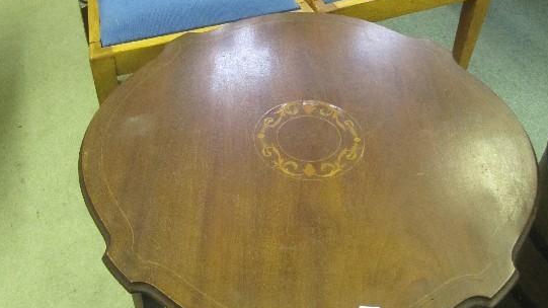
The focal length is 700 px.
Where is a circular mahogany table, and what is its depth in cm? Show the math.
Position in the image: (310, 197)
Edge pixels: (80, 174), (528, 218)
Size in the image = √((528 - 80)² + (218 - 174)²) = 450 px
True size ≈ 65.6 cm
Depth = focal length × true size / size in the image = 700 × 65.6 / 450 = 102.0 cm
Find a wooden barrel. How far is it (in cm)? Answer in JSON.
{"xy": [537, 284], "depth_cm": 125.8}
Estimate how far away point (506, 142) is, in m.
1.09
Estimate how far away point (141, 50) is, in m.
1.45
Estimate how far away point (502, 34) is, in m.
2.18
